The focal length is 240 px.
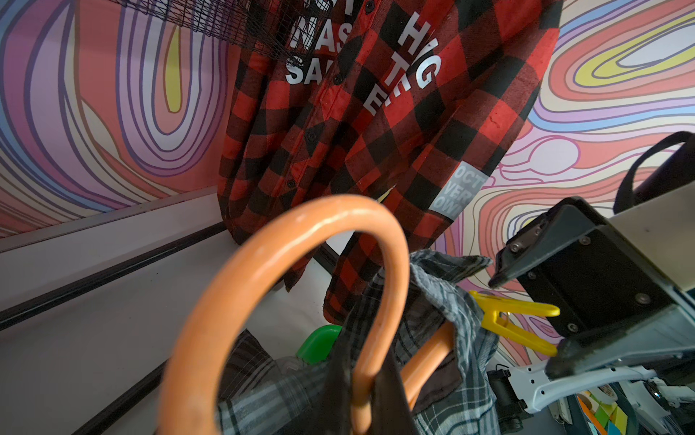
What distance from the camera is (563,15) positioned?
502mm

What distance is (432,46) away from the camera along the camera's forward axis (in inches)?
10.51

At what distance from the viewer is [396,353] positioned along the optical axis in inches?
5.36

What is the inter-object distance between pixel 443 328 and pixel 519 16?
28.3cm

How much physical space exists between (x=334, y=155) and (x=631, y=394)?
116.5cm

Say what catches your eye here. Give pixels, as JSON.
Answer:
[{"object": "orange hanger", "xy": [285, 245]}]

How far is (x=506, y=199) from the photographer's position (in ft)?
2.120

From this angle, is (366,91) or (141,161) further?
(141,161)

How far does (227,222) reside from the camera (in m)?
0.497

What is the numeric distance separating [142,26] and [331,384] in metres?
0.483

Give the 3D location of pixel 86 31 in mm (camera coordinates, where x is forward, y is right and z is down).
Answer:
(299, -323, -211)

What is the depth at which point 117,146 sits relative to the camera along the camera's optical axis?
403 mm

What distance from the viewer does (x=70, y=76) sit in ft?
1.021

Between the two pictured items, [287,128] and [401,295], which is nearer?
[401,295]

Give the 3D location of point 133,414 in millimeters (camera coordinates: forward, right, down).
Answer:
(290, -258, 224)

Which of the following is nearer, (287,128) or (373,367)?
(373,367)

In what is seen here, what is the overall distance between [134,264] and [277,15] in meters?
0.415

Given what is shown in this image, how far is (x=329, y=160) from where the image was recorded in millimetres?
406
